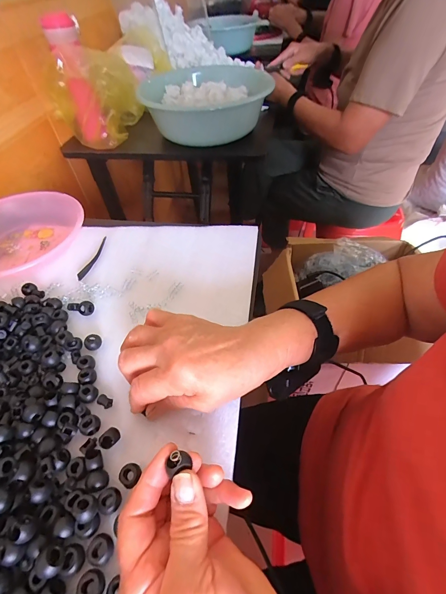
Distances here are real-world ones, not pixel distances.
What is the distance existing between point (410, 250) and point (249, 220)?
70.4cm

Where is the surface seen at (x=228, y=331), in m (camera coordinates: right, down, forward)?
(0.005, 0.031, 0.271)

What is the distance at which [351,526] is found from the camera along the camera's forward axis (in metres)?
0.259

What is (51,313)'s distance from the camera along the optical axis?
351mm

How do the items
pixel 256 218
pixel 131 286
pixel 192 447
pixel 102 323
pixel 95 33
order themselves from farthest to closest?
pixel 256 218, pixel 95 33, pixel 131 286, pixel 102 323, pixel 192 447

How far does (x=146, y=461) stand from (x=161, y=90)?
2.410 ft

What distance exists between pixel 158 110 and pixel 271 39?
3.465ft

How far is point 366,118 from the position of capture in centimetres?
66.6

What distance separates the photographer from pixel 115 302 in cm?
37.1

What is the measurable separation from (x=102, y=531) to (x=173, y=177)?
149.9 cm

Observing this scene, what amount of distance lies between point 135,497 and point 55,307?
0.825 ft

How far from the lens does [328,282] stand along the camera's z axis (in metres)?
0.657

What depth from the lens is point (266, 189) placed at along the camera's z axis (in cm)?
108.0

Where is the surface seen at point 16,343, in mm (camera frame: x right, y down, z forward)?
(-223, 51, 321)

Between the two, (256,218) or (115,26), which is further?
(256,218)

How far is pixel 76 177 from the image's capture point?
739 mm

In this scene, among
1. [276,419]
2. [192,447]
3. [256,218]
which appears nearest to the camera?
[192,447]

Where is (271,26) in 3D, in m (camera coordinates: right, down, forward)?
(0.219, -1.216, 1.337)

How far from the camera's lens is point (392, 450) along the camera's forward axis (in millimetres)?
235

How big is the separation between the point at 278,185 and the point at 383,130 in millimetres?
392

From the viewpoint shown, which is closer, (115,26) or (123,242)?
(123,242)

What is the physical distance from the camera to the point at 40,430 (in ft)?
0.865

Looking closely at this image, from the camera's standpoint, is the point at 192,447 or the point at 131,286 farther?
the point at 131,286
